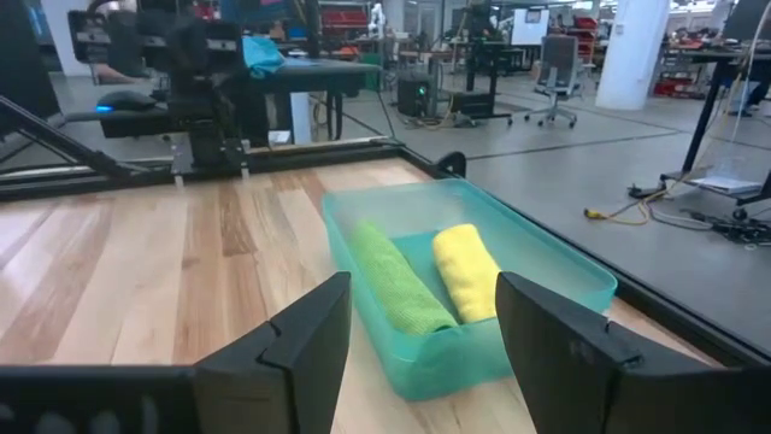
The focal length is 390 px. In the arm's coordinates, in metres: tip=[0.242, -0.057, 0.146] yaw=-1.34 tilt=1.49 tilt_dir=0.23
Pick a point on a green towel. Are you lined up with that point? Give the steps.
Green towel: pixel (418, 315)
Spot straight below the gripper: below the image
Gap right in the image ≈ 0.018 m
Gap up in the image ≈ 0.135 m
Image right, in the arm's axes = (cos(yaw), sin(yaw)) = (cos(-1.34), sin(-1.34)) = (0.229, -0.973)
Image up, in the arm's axes = (-sin(yaw), cos(yaw)) = (0.973, 0.229)
Move = gap right × image right + gap up × image up = 0.018 × (0.229, -0.973) + 0.135 × (0.973, 0.229) = (0.135, 0.013) m
New position = tip + move = (0.242, -0.057) + (0.135, 0.013) = (0.377, -0.044) m
Length of the move = √(0.135² + 0.013²) = 0.136 m
Lined up (within 0.02 m)? 0.136 ≥ 0.02, so no
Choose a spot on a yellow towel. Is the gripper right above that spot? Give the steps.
Yellow towel: pixel (466, 265)
Spot straight below the gripper: below the image
Gap right in the image ≈ 0.072 m
Gap up in the image ≈ 0.229 m
Image right, in the arm's axes = (cos(yaw), sin(yaw)) = (cos(-1.34), sin(-1.34)) = (0.229, -0.973)
Image up, in the arm's axes = (-sin(yaw), cos(yaw)) = (0.973, 0.229)
Move = gap right × image right + gap up × image up = 0.072 × (0.229, -0.973) + 0.229 × (0.973, 0.229) = (0.239, -0.018) m
New position = tip + move = (0.242, -0.057) + (0.239, -0.018) = (0.481, -0.075) m
Length of the move = √(0.239² + (-0.018)²) = 0.240 m
Lined up (within 0.02 m)? 0.240 ≥ 0.02, so no
